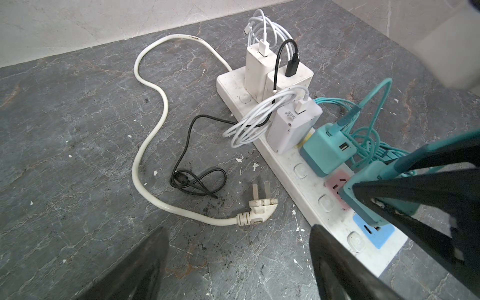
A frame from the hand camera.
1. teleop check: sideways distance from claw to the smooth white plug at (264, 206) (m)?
Roughly 0.027 m right for the smooth white plug at (264, 206).
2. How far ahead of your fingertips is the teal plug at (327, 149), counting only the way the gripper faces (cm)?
Approximately 9.1 cm.
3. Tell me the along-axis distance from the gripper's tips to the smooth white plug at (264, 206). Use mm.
About 75 mm along the axis.
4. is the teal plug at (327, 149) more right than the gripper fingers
yes
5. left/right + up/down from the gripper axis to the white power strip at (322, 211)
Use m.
The alignment correction needed for the white power strip at (322, 211) in the tool frame is 0.091 m right and 0.059 m down.
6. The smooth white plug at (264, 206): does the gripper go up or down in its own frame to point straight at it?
In gripper coordinates, pointing straight at the smooth white plug at (264, 206) requires the gripper to move down.
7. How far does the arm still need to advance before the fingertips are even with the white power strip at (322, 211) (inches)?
2.8 in along the approach axis.
